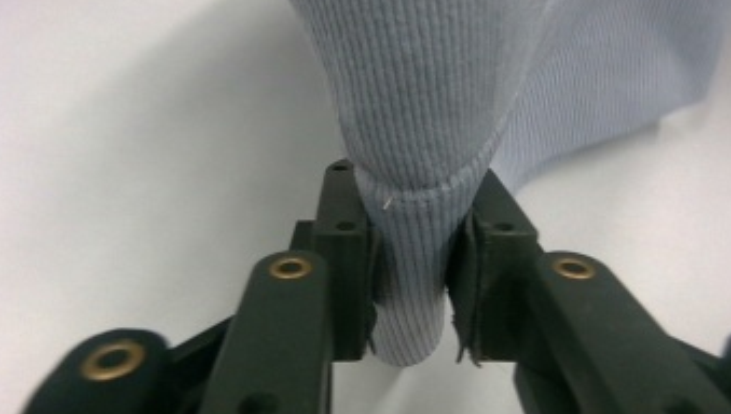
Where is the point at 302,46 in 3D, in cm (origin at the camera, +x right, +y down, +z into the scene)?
(-2.4, -6.2, 18.1)

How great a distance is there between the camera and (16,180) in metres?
0.139

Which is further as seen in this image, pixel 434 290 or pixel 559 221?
pixel 559 221

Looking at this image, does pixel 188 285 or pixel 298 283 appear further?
pixel 188 285

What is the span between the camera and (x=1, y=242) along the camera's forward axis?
12.8 cm

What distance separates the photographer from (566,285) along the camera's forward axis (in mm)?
69

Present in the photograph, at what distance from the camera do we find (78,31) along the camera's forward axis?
6.99 inches

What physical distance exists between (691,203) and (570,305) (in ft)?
0.382

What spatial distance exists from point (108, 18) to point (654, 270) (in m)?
0.212

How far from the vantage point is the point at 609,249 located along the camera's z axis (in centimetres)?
13.9

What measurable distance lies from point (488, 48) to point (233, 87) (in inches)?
4.78

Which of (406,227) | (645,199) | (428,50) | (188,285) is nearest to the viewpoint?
(428,50)

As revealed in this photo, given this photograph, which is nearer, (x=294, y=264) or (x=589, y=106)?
(x=294, y=264)

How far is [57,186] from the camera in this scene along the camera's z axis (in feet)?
0.456

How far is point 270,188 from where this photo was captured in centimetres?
14.3

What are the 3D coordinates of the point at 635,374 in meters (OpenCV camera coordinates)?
(0.031, 0.019, 0.053)

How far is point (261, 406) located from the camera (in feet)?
0.171

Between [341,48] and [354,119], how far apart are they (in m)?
0.012

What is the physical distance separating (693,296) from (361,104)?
0.120 metres

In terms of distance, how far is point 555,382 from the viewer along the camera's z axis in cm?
7.0

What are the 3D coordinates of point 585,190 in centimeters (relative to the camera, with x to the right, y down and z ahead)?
(7.1, -0.5, 15.0)

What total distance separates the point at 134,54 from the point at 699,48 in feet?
0.658

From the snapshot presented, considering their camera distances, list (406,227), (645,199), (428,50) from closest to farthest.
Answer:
(428,50)
(406,227)
(645,199)
